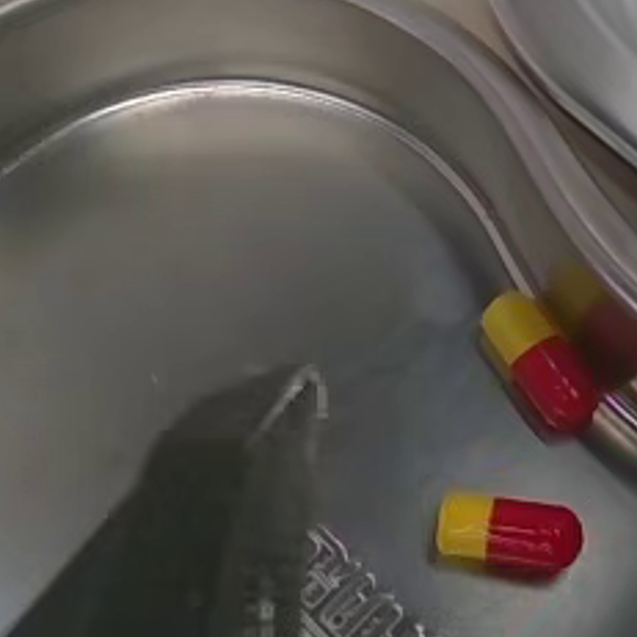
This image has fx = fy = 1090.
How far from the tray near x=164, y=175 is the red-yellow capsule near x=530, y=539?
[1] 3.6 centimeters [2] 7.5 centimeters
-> [2] 7.5 centimeters
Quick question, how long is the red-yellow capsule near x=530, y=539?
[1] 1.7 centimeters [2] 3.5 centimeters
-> [1] 1.7 centimeters
